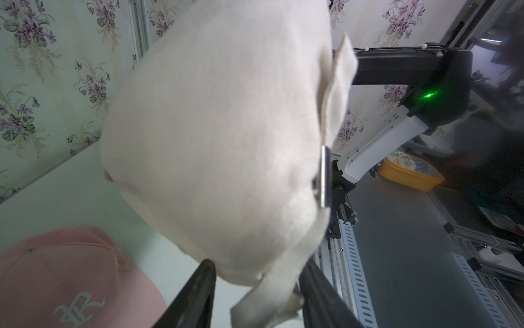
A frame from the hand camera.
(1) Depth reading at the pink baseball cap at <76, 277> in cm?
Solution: I'd estimate 26.2 centimetres.
